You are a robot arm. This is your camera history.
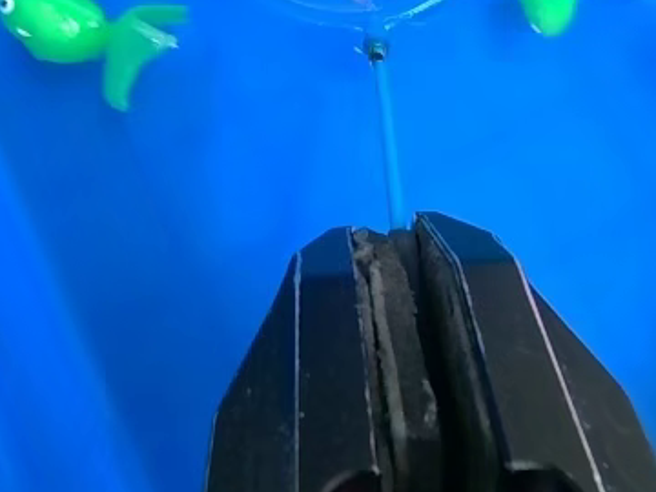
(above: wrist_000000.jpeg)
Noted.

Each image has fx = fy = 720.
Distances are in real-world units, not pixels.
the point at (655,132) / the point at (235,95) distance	4 inches
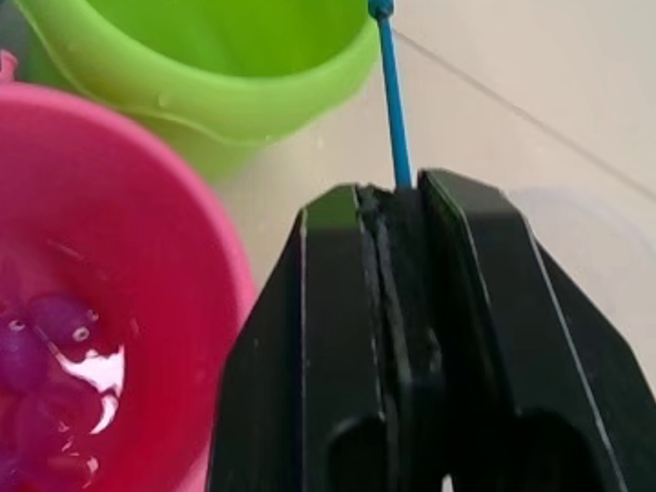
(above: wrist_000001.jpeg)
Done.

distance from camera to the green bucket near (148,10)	11 inches
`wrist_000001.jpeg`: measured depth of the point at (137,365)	8 inches
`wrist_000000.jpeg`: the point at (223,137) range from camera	6 inches
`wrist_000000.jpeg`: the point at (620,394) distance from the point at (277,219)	4 inches
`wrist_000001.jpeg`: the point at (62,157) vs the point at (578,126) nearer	the point at (62,157)
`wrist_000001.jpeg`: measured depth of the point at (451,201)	3 inches
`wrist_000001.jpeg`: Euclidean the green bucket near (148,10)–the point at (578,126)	9 inches
